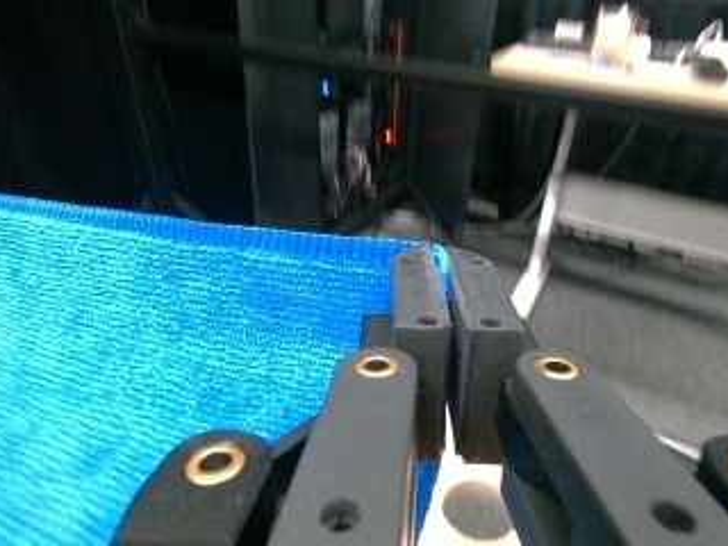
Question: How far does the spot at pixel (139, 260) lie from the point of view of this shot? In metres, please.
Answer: 0.19m.

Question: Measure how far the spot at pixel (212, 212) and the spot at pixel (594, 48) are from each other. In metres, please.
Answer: 1.12m.

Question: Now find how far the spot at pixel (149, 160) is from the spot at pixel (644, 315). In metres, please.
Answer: 1.50m.

